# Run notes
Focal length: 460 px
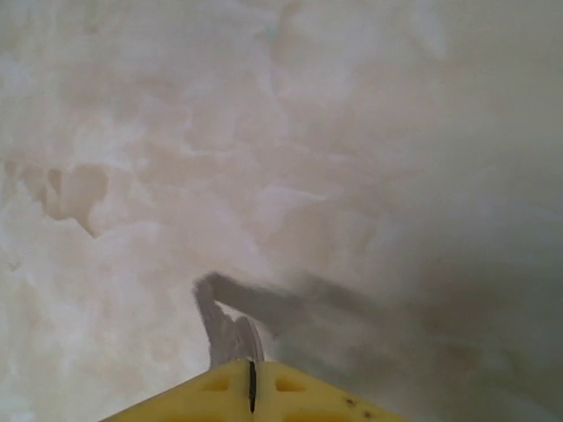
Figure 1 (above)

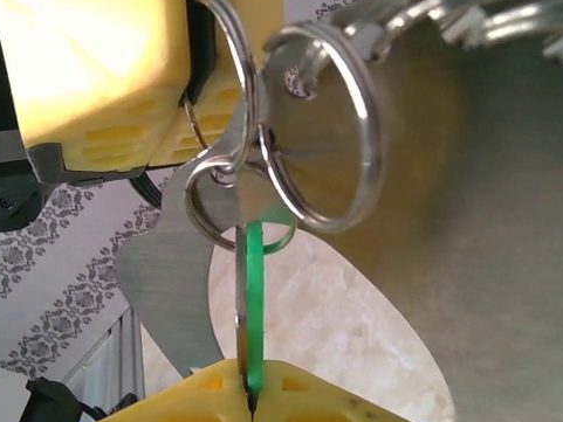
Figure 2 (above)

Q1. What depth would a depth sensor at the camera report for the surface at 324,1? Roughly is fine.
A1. Approx. 0.70 metres.

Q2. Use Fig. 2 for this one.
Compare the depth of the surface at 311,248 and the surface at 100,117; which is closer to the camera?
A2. The surface at 100,117.

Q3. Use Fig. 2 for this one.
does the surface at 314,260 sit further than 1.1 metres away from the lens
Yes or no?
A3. No.

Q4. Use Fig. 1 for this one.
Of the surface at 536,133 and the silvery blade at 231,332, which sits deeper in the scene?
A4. The silvery blade at 231,332.

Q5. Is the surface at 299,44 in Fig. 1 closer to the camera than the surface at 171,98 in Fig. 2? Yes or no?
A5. No.

